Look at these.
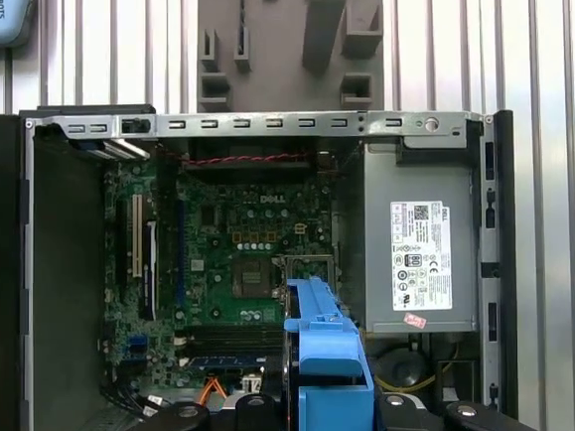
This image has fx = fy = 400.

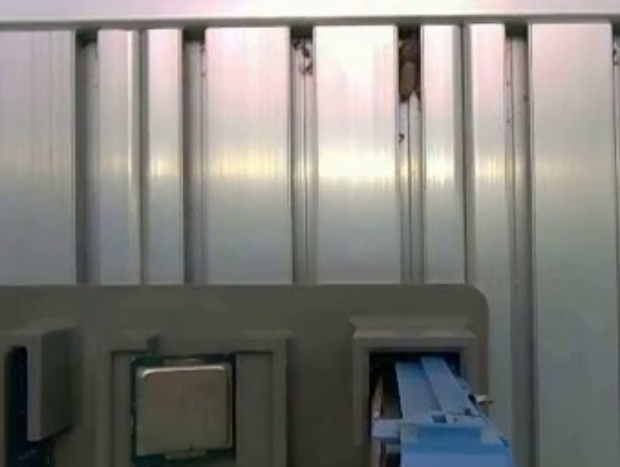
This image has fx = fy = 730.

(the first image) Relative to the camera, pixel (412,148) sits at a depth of 27.3 cm.
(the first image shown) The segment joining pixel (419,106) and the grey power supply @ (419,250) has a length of 22.9 cm.
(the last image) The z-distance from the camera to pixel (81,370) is 26.2 cm.
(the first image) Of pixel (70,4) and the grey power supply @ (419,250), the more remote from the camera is pixel (70,4).
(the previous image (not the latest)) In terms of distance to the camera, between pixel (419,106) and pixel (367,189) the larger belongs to pixel (419,106).
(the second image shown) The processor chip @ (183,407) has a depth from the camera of 25.3 cm.
